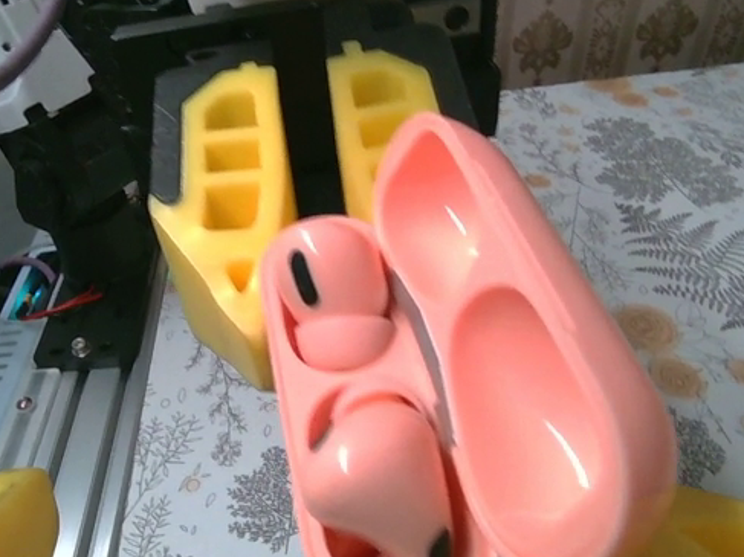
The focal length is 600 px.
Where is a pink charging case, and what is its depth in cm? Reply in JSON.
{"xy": [558, 446], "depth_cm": 5.8}
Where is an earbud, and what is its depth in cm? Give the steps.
Pixel: (372, 479)
Edges: (330, 427), (452, 553)
Size in pixels = √((452 − 330)² + (553 − 427)²) = 175 px
True size ≈ 1.8 cm
Depth = focal length × true size / size in pixels = 600 × 1.8 / 175 = 6.2 cm
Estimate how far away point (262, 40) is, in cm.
13.9
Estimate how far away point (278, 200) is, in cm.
10.7
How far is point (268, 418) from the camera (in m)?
0.357
